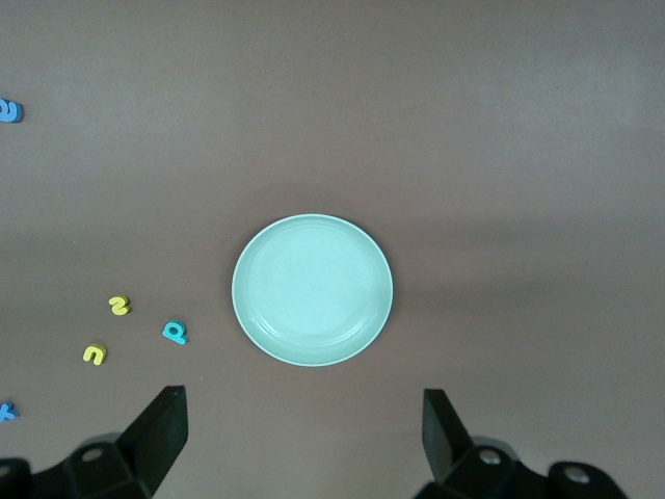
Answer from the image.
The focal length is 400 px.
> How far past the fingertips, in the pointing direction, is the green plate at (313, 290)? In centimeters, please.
35.3 cm.
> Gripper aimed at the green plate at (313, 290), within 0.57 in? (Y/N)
N.
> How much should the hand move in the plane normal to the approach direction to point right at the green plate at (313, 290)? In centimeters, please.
1.4 cm to the left, 3.2 cm down.
